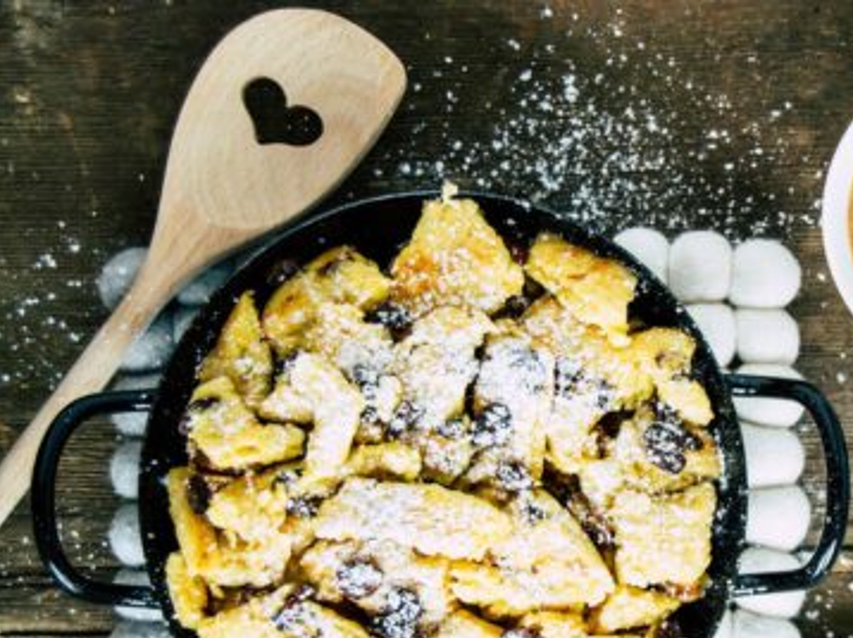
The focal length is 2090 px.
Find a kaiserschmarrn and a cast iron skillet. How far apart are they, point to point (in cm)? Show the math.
Kaiserschmarrn: at (444, 496), depth: about 63.8 cm
Cast iron skillet: at (382, 244), depth: about 67.8 cm
Gap across the image: about 8.5 cm
Depth gap = 67.8 - 63.8 = 4.0 cm
Straight-line distance = sqrt(gap across the image^2 + depth gap^2) = sqrt(8.5^2 + 4.0^2) = 9.4 cm
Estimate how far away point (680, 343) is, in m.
0.660
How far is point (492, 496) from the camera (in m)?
0.650
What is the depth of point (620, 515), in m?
0.652
